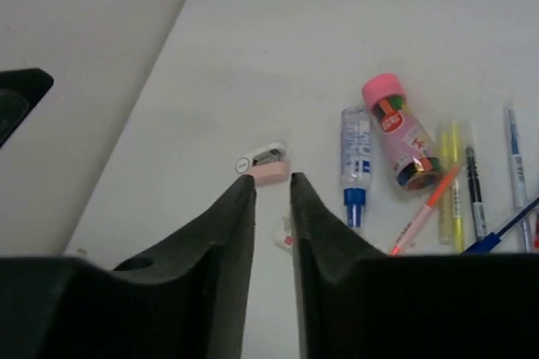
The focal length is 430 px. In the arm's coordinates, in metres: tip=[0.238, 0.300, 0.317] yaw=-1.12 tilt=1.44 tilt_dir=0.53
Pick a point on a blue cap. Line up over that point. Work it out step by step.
Blue cap: at (353, 197)
Where the gripper would land: (464, 296)
Offset right in the image ≈ -0.083 m
Offset up in the image ≈ 0.100 m
Image right, in the arm's axes = (cos(yaw), sin(yaw)) = (cos(-1.12), sin(-1.12)) = (0.436, -0.900)
Image up, in the arm's axes = (-sin(yaw), cos(yaw)) = (0.900, 0.436)
Move = offset right × image right + offset up × image up = -0.083 × (0.436, -0.900) + 0.100 × (0.900, 0.436) = (0.054, 0.118) m
Goal = tip + move = (0.238, 0.300) + (0.054, 0.118) = (0.292, 0.418) m
Length of the move = √(0.054² + 0.118²) = 0.130 m
Lined up to begin with (within 0.02 m)? 0.130 ≥ 0.02, so no
